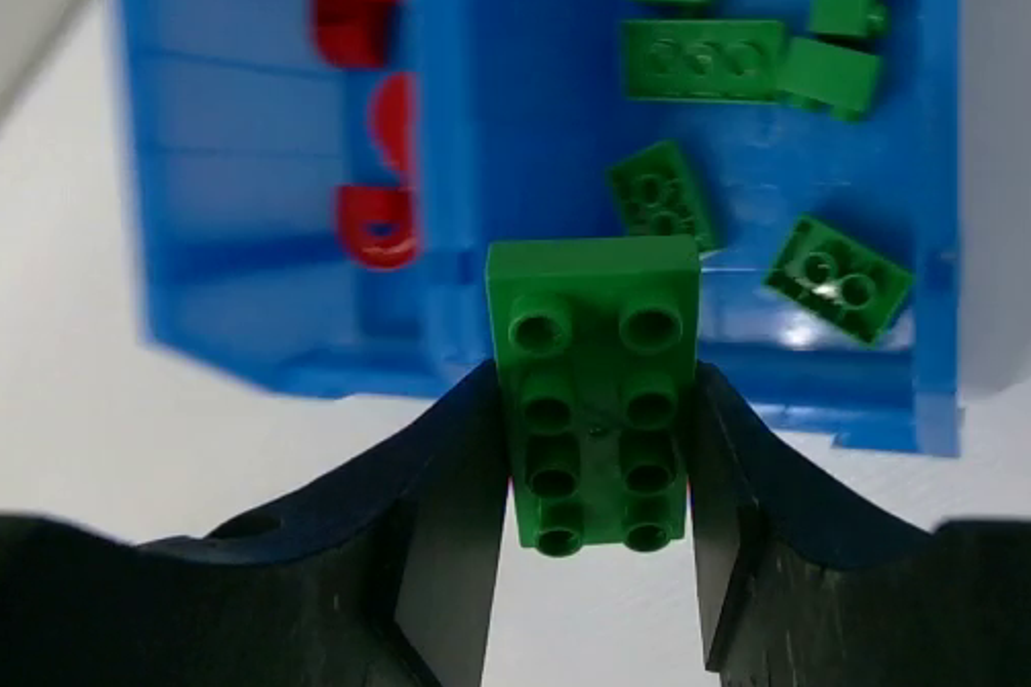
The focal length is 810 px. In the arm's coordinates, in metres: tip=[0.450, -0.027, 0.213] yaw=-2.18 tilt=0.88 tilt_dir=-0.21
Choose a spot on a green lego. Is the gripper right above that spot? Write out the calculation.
Green lego: pixel (593, 316)
Going straight down, the gripper lands at: (599, 382)
Gap right in the image: about 0.010 m
Gap up in the image: about 0.015 m
Image right, in the arm's axes = (cos(yaw), sin(yaw)) = (cos(-2.18), sin(-2.18)) = (-0.572, -0.820)
Image up, in the arm's axes = (-sin(yaw), cos(yaw)) = (0.820, -0.572)
Move = gap right * image right + gap up * image up = 0.010 * (-0.572, -0.820) + 0.015 * (0.820, -0.572) = (0.007, -0.017) m
Target = tip + move = (0.450, -0.027) + (0.007, -0.017) = (0.457, -0.044) m
Distance to move = sqrt(0.007^2 + (-0.017)^2) = 0.018 m
Lined up (within 0.02 m)? 0.018 < 0.02, so yes
